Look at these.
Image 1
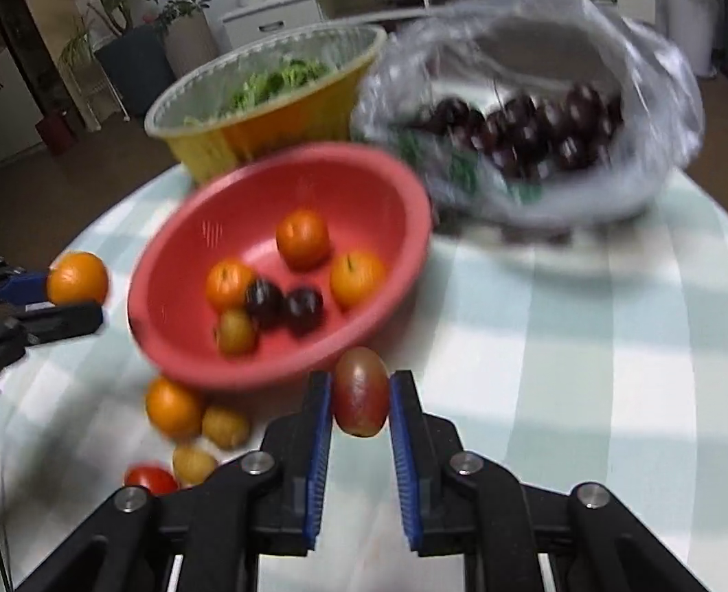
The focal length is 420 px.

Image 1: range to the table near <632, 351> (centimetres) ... 20.5
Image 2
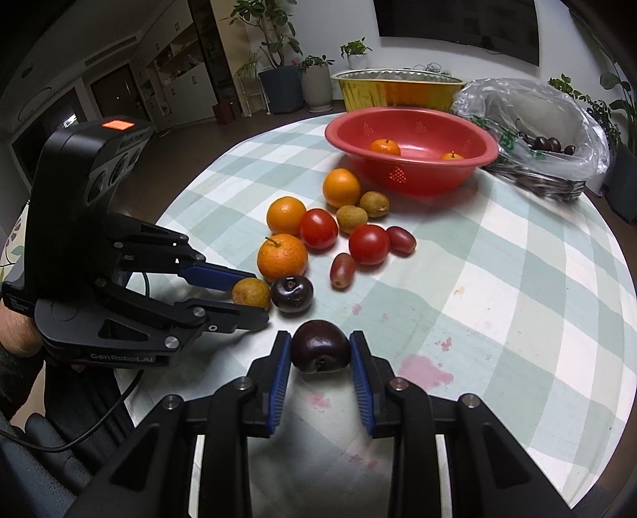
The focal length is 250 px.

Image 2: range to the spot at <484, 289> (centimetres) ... 15.4
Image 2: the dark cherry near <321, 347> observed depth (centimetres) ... 10.7
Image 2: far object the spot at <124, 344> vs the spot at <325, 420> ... spot at <325, 420>
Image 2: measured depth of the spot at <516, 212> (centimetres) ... 19.7
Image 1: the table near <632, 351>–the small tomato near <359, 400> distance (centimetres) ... 17.7
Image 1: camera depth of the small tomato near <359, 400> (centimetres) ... 12.1
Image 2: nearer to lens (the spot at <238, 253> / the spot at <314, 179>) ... spot at <238, 253>
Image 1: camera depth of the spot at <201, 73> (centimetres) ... 41.5
